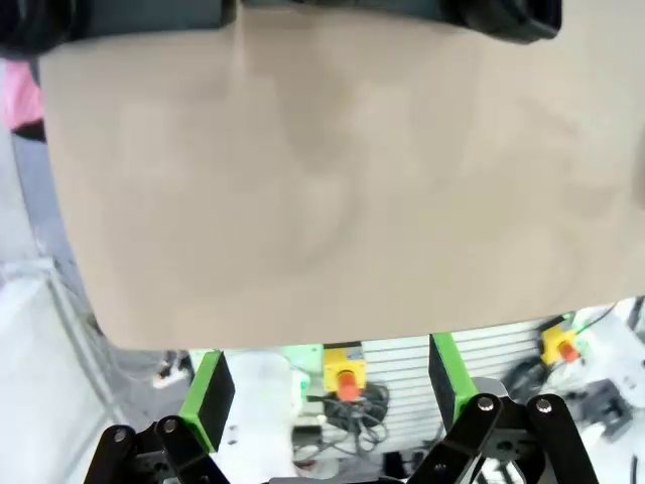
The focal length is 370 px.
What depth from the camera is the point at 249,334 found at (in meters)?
0.454

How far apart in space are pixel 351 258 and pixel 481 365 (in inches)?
20.05

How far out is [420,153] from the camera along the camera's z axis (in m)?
0.368

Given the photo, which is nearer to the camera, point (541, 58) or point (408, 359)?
point (541, 58)

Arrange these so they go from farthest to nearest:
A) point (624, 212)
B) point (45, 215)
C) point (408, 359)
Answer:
point (45, 215), point (408, 359), point (624, 212)

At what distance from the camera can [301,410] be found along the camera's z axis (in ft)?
2.083

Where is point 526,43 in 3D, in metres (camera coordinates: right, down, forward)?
(0.143, -0.145, 0.204)

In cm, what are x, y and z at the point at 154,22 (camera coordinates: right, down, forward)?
(-13.4, -17.7, 22.7)

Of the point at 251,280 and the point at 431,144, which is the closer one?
the point at 431,144

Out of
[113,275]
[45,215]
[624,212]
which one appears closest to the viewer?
[113,275]

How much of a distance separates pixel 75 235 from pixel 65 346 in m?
1.503

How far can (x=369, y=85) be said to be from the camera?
0.331 m

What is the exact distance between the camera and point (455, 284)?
0.453 m

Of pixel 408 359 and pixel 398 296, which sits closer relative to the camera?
pixel 398 296

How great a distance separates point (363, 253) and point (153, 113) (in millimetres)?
273

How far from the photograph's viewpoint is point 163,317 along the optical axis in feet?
1.406

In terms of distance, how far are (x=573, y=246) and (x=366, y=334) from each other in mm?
331

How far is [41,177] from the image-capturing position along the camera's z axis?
1.137 meters

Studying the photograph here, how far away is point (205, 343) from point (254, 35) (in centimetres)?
37.1

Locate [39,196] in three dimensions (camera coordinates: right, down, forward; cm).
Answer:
(-117.8, -21.3, 116.9)

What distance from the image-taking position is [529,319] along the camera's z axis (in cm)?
50.3

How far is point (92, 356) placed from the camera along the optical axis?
5.036 feet

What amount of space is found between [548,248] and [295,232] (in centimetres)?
34.7
